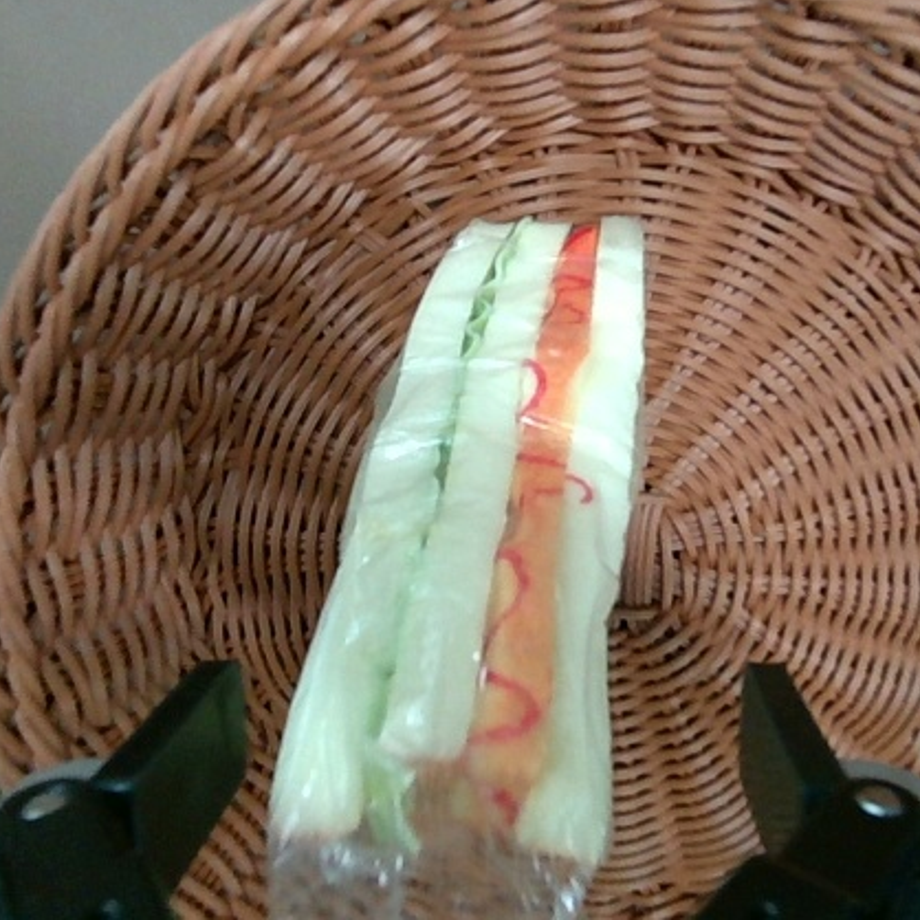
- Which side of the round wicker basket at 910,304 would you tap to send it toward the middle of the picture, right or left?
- right
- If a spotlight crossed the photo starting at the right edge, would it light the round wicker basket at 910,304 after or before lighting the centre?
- before
